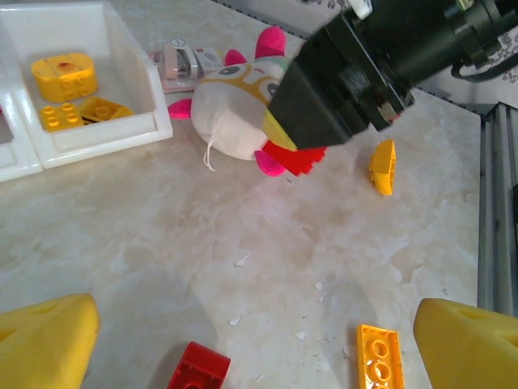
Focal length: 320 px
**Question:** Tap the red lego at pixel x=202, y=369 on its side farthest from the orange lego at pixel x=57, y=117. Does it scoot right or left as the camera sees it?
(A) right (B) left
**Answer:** (B) left

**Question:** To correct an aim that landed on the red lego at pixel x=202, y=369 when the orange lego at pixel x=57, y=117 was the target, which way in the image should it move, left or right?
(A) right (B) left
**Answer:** (B) left

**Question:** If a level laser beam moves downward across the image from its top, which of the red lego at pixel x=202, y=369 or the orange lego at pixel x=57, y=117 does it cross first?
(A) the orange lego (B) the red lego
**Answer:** (A) the orange lego

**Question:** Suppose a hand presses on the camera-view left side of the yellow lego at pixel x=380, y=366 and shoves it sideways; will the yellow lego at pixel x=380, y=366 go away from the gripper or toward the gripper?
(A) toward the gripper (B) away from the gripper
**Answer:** (B) away from the gripper

